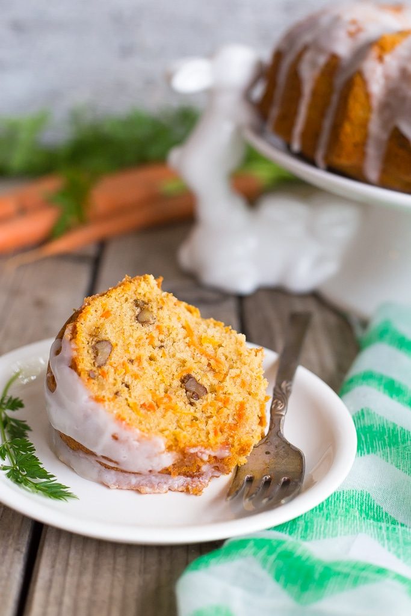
Let me know the depth of the orange carrot seen at (112, 228). [millimeters]
I'd estimate 744mm.
Seen from the camera, which is farther off, the point at (327, 415) or the white ceramic bunny figurine seen at (228, 215)?
The white ceramic bunny figurine seen at (228, 215) is further.
Can you tell if the metal fork seen at (274, 445) is more than 860mm away from the camera? True or false?
false
